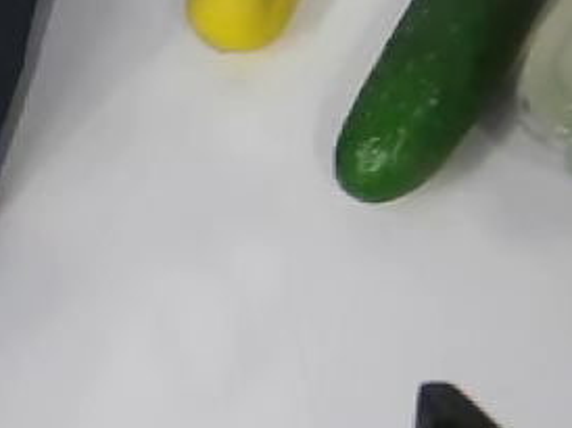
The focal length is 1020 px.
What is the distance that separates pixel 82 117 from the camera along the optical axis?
1.560 feet

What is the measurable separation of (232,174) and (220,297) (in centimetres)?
5.6

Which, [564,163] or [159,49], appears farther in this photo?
[159,49]

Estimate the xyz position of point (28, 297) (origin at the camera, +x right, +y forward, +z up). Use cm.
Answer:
(-11.3, 44.2, -3.7)

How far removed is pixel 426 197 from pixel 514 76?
5.9 cm

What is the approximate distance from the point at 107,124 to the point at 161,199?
0.053 meters

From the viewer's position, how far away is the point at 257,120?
0.441 m

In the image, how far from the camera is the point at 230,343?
400 millimetres

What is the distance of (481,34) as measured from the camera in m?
0.383

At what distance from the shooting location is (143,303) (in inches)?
16.59

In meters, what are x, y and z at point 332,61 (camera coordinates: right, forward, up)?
(0.020, 0.440, 0.065)

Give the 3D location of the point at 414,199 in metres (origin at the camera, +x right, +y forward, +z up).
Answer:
(0.049, 0.399, 0.006)

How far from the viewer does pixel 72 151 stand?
0.469 m

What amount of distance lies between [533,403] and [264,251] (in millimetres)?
120

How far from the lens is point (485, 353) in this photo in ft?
1.196

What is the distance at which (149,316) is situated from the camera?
41.8cm

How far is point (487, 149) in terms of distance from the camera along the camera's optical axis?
39.8 cm

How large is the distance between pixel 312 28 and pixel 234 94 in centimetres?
4.4

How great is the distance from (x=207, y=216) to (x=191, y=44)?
9.0 centimetres
